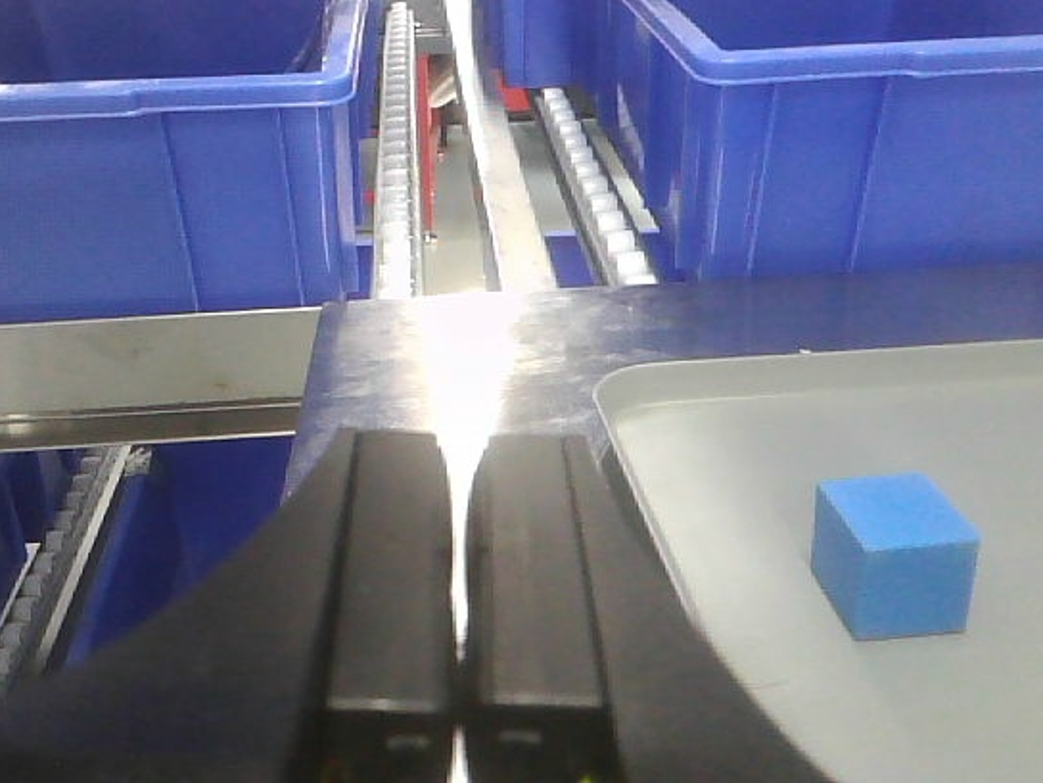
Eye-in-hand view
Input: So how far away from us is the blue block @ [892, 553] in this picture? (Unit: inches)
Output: The depth is 10.2in.
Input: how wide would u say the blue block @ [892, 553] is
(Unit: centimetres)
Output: It's about 4.5cm across.
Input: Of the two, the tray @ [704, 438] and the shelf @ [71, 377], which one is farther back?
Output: The shelf, by depth.
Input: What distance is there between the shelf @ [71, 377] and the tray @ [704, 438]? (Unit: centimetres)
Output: Around 40.9cm, point to point.
